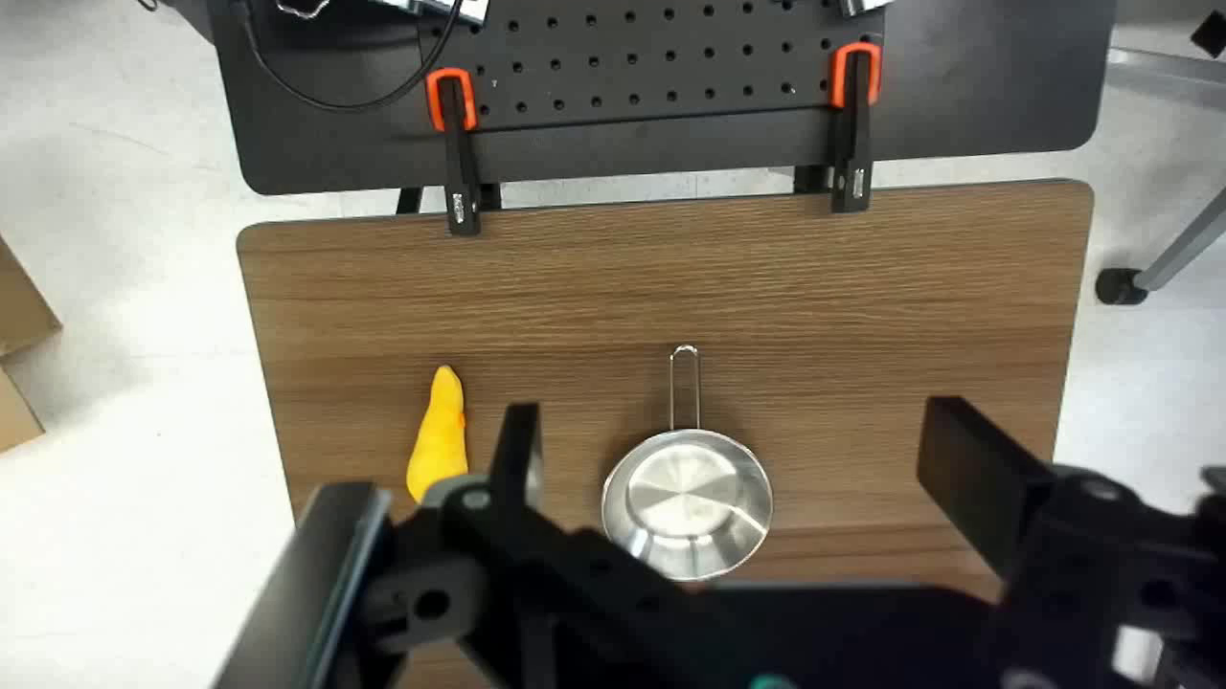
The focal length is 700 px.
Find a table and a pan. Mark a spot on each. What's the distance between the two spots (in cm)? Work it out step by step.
Table: at (595, 298), depth: about 53.4 cm
Pan: at (688, 501), depth: about 58.5 cm
Gap in the image plane: about 18.3 cm
Depth gap = 58.5 - 53.4 = 5.1 cm
Total distance = sqrt(gap in the image plane^2 + depth gap^2) = sqrt(18.3^2 + 5.1^2) = 19.0 cm
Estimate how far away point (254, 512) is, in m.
1.412
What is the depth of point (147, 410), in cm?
134.8
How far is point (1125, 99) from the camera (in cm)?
112.2
